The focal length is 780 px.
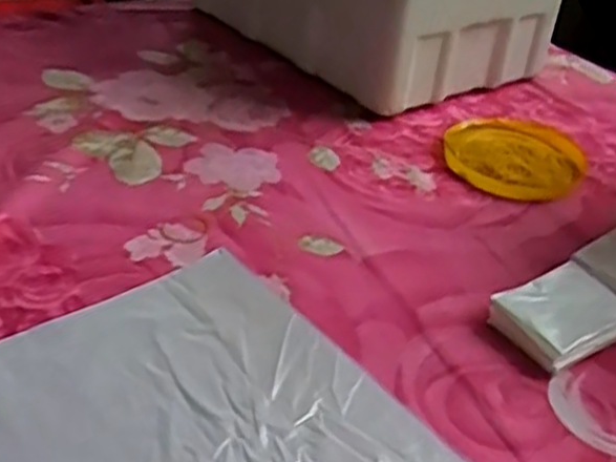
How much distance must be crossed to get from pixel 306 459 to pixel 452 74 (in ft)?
1.61

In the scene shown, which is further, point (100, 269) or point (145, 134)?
point (145, 134)

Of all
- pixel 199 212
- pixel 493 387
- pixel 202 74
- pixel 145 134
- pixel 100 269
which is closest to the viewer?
pixel 493 387

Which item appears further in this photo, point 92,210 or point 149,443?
point 92,210

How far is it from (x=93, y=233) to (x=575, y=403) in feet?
1.22

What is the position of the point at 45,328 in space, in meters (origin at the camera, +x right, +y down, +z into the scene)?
(-0.178, 0.066, 0.527)

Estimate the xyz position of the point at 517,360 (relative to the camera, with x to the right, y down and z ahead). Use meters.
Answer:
(0.144, 0.089, 0.535)

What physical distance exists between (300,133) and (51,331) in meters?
0.33

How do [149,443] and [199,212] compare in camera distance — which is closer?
[149,443]

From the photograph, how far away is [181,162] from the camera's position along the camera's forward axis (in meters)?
0.70

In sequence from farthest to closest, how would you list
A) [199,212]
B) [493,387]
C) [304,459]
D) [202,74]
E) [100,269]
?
[202,74]
[199,212]
[100,269]
[493,387]
[304,459]

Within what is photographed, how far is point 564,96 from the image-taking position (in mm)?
869

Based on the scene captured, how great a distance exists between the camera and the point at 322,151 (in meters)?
0.73

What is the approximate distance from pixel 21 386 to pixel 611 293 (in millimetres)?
410

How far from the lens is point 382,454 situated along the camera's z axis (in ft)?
1.51

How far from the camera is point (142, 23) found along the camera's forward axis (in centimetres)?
91.1

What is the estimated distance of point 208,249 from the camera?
604mm

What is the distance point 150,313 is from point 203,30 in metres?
0.46

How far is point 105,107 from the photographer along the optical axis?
0.77m

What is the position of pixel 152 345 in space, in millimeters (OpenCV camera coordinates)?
(-103, 77, 519)

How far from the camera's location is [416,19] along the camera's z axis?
728mm

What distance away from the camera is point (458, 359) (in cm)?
52.9

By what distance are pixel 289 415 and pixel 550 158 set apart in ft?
1.34
